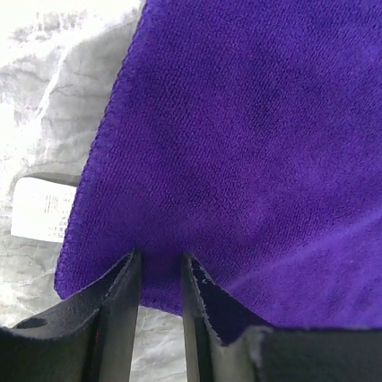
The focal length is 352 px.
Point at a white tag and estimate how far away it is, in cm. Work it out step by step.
Pixel: (45, 209)
Edge pixels: (13, 205), (69, 213)
Span in the image = sqrt((69 - 13)^2 + (213 - 205)^2) = 57 px
Physical span ≈ 2.1 cm
Distance = focal length * physical span / span in the image = 352 * 2.1 / 57 = 13.0 cm
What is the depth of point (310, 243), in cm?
17.0
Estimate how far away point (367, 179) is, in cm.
16.4
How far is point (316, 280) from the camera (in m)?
0.19
